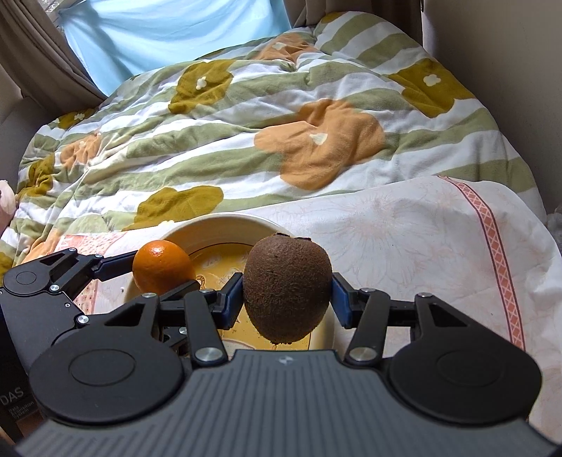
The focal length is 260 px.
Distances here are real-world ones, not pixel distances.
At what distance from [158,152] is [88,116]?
0.882 metres

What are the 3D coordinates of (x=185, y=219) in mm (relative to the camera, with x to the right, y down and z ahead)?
(-208, 7, 523)

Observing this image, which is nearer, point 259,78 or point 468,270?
point 468,270

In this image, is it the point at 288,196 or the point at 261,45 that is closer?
the point at 288,196

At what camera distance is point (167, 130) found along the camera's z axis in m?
0.696

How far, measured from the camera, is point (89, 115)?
106.3 cm

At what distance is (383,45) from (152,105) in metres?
0.822

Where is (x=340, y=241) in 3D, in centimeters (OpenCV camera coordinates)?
(5.2, 2.3, 23.8)

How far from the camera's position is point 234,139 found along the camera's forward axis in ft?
1.963

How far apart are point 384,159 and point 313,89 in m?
0.277

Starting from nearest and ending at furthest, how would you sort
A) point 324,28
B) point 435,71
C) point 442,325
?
point 442,325
point 435,71
point 324,28

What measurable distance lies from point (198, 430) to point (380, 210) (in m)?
0.243

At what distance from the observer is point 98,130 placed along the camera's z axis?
0.839 meters

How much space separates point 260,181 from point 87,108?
1367 millimetres

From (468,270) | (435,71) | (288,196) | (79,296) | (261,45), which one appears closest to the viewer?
(468,270)

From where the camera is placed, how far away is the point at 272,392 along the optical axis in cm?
4.5

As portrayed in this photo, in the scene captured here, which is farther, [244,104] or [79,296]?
[244,104]

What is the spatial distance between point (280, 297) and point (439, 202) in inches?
7.95

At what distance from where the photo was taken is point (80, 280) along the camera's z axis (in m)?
0.147

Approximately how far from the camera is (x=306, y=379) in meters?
0.049

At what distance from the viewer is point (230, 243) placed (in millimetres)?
251

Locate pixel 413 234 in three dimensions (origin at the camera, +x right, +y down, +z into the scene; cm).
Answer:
(12.0, 1.7, 22.4)

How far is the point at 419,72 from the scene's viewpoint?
591mm
